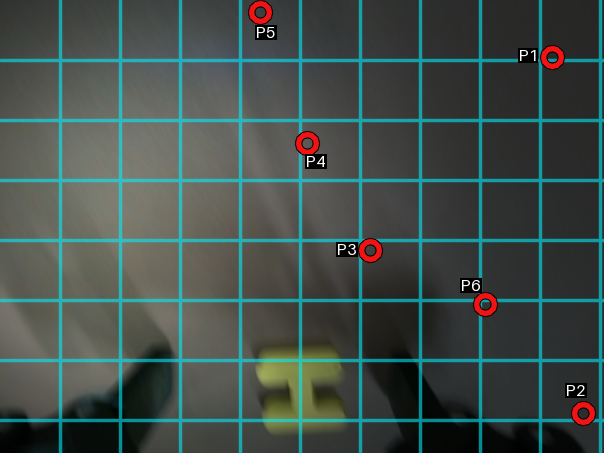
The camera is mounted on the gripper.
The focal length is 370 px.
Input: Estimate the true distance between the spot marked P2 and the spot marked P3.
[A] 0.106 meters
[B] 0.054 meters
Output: [A]
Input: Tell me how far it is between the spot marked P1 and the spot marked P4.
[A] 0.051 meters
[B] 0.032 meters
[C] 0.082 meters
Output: [C]
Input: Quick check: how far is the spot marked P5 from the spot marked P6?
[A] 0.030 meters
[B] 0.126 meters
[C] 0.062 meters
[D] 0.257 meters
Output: [B]
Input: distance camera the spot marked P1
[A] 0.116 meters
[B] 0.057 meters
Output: [A]
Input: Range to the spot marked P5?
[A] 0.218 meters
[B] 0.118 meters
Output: [B]
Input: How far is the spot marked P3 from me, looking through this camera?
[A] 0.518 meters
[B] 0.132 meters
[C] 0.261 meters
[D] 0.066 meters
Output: [B]
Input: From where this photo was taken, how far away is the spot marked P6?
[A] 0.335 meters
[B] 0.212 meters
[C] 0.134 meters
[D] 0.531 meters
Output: [C]
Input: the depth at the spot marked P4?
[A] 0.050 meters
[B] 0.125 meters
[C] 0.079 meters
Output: [B]
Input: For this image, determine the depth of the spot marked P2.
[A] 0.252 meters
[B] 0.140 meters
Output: [B]
